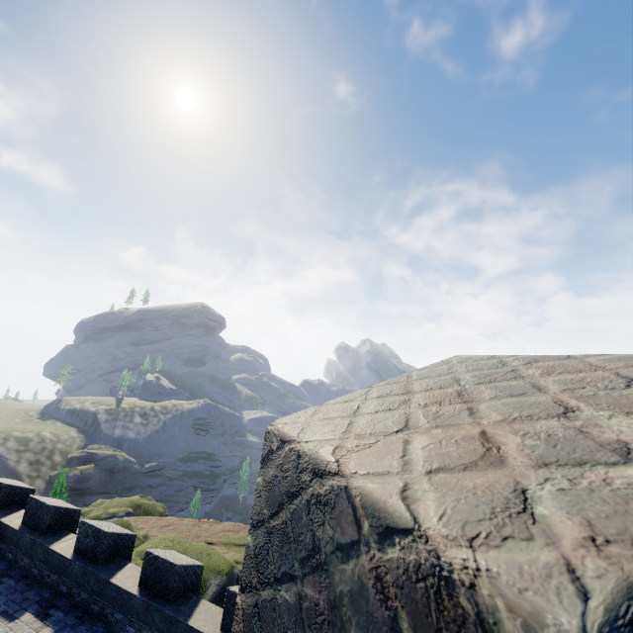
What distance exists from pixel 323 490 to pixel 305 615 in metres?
0.33

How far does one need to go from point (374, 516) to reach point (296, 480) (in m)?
0.47

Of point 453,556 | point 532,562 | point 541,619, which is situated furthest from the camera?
point 453,556

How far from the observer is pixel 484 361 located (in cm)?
174

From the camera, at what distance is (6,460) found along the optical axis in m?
73.8

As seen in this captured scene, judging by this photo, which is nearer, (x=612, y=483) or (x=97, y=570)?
(x=612, y=483)

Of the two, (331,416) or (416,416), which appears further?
(331,416)

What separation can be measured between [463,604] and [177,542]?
147 feet

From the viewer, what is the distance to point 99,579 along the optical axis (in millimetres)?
9547

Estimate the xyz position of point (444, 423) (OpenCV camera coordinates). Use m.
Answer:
(0.42, 0.35, 1.04)

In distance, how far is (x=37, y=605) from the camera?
31.0 feet

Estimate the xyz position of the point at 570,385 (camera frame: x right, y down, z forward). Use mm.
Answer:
(891, 241, 1111)

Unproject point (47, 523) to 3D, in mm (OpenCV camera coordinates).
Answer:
(-9532, 7355, 11234)

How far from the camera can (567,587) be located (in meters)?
0.42

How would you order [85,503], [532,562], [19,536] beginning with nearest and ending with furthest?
[532,562] → [19,536] → [85,503]

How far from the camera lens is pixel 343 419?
131cm

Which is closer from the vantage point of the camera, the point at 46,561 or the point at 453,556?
the point at 453,556

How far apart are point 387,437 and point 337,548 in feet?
1.15

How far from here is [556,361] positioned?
143 centimetres

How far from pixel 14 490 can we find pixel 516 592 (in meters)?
18.7

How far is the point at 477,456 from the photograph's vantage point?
0.79 meters

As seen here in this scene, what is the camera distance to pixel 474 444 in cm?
85

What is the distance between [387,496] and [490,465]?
0.83 feet
